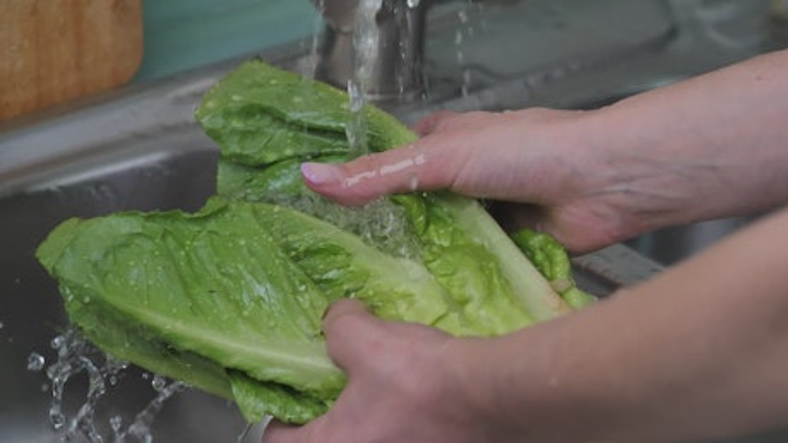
**Question:** How far is point (538, 168) located from the green lettuce at (288, 255), in centimetres?
**Answer:** 13.1 centimetres.

**Question:** Give me the depth of the green lettuce at (288, 255). Give it in centimetres.
**Answer:** 97.1 centimetres.

**Question:** Range to point (504, 320), in centimetres?
**Answer:** 95.8 centimetres.

**Question:** Where along the depth axis is point (605, 156), counting from the camera, in centimetres?
**Answer:** 101.9 centimetres.

**Question:** Point (328, 380) is how far from the camera, in centimetres?
**Answer:** 92.7 centimetres.

